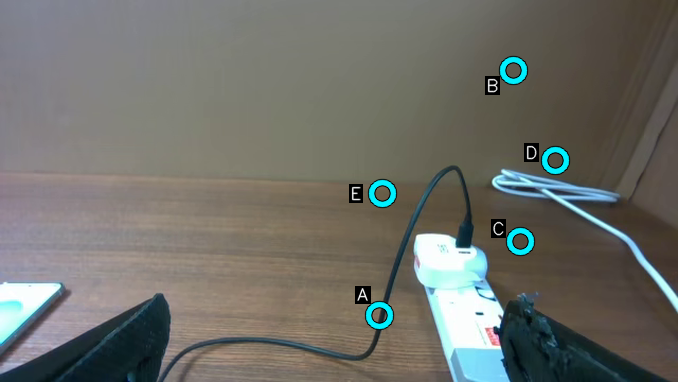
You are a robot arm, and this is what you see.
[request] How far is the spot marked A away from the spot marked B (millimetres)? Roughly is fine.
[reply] 468
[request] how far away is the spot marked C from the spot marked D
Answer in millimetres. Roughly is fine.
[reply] 250
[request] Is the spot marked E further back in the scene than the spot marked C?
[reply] Yes.
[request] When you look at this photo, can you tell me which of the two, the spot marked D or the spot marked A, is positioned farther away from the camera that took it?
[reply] spot marked D
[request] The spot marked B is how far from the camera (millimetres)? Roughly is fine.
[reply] 567
